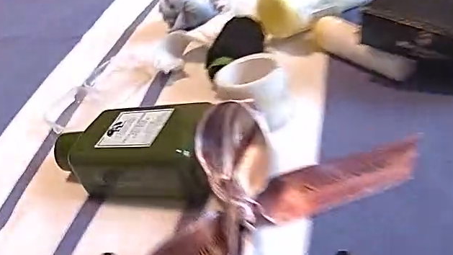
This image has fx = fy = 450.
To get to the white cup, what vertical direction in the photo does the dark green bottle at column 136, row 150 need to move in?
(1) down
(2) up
2
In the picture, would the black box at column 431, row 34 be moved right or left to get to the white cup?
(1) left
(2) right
1
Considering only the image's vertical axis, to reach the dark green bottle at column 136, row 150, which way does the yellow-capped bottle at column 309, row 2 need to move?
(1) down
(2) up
1
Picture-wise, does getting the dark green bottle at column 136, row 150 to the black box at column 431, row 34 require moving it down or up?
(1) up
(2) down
1
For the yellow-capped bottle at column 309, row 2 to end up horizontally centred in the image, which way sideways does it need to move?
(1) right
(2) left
2
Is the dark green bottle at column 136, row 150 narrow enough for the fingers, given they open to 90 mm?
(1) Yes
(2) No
1
